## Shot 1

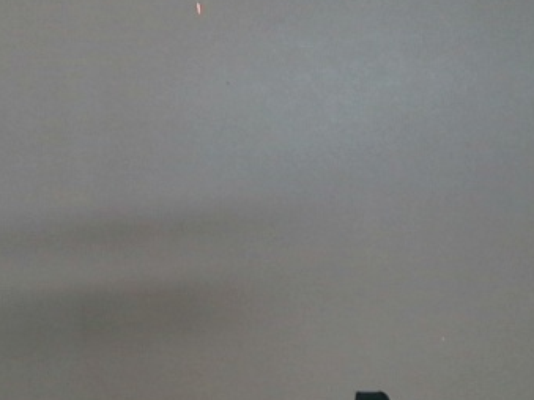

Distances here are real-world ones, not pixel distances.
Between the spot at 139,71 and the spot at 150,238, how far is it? About 0.169m
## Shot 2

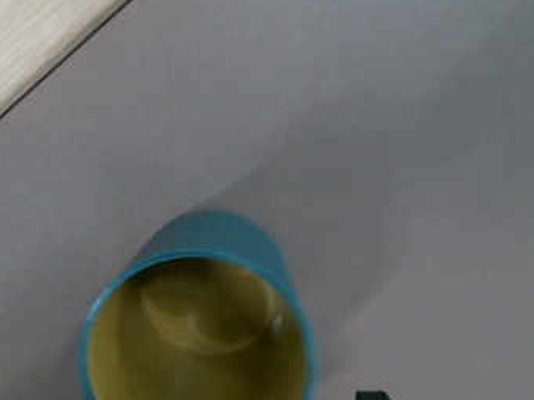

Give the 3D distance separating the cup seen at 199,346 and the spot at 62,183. About 0.105m
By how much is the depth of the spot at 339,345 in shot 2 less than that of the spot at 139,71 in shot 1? 0.292m
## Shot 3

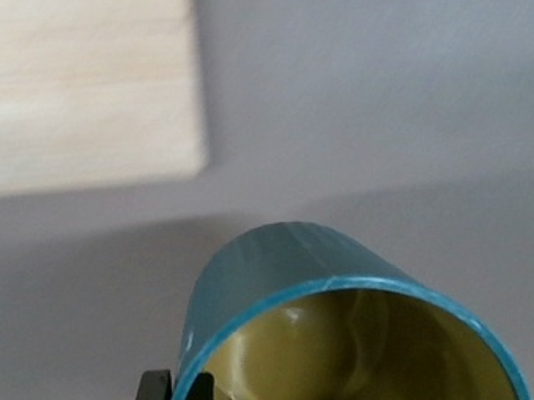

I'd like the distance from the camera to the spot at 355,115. About 0.282m
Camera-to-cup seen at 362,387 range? About 0.220m
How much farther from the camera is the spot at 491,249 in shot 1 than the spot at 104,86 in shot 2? 0.342m
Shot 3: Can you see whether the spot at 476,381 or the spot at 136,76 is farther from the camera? The spot at 136,76
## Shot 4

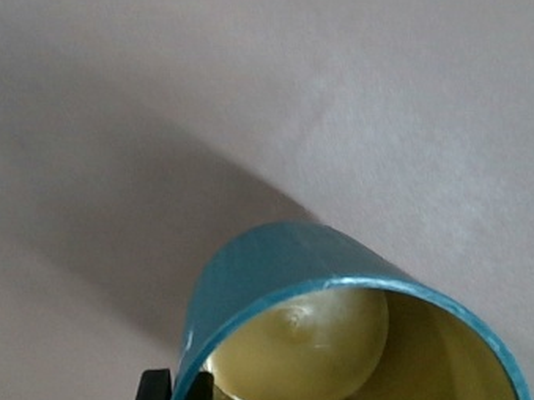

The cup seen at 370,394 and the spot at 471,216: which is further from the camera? The spot at 471,216
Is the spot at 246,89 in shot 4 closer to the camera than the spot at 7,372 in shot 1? Yes
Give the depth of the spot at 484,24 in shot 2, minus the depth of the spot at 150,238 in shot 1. -0.327m
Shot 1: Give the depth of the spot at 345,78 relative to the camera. About 0.608m
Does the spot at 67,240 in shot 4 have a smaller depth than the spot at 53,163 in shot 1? Yes
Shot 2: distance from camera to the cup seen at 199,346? About 0.300m
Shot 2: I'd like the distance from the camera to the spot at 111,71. About 0.285m
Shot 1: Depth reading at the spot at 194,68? About 0.602m
